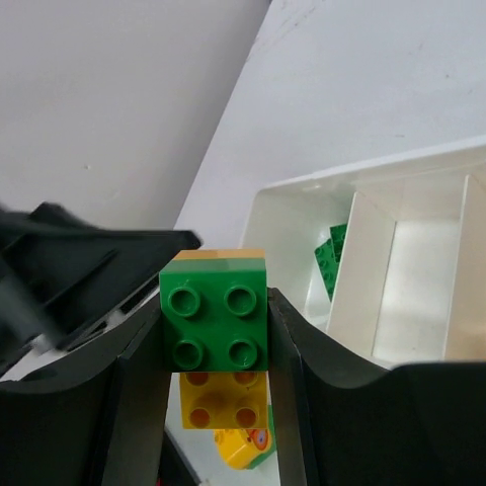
Measure the width of the green lego located at (214, 299) from the image.
31 millimeters
Compute the norm of the vector from the white tray located at (429, 284) to the yellow brick located at (218, 400).
236 millimeters
Please tell me the depth of the white tray as seen from the camera.
309 millimeters
